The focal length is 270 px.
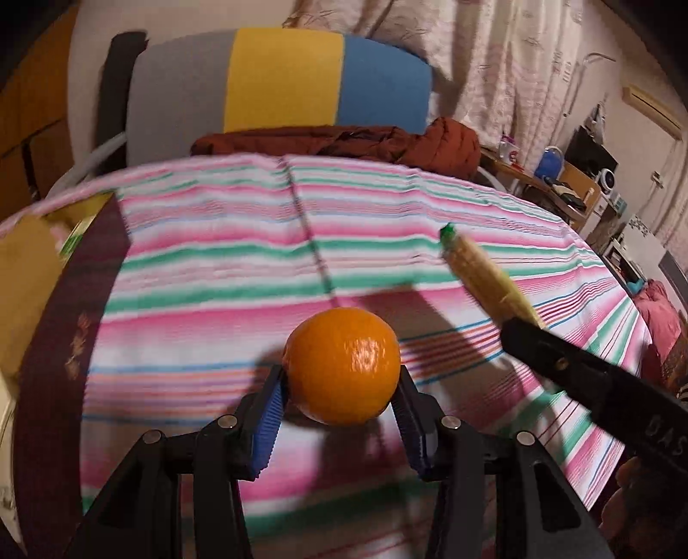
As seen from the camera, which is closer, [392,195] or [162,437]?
[162,437]

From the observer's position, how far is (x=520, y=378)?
15.2cm

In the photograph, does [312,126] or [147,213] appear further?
[312,126]

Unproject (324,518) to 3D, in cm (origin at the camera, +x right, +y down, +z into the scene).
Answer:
(-0.6, 9.4, 8.6)

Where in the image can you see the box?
(26, 293)

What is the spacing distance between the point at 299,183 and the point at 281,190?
2.4 centimetres

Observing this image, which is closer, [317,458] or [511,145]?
[317,458]

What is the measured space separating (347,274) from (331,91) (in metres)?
0.819

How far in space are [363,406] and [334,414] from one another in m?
0.012

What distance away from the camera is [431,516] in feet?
0.292

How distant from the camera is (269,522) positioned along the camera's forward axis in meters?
0.080

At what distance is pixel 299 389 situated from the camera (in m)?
0.098

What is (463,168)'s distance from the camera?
1.568 feet

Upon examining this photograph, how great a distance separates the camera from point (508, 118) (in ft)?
2.928

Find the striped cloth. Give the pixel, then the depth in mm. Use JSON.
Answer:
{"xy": [207, 241], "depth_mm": 188}

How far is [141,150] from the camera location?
1.922 ft

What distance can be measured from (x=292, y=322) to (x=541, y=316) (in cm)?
24.0

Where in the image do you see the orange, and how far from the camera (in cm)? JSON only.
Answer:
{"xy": [343, 366], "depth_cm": 9.2}

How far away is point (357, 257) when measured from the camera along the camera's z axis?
20.4 centimetres

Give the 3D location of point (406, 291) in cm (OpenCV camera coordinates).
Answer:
(4.9, -0.7, 18.8)
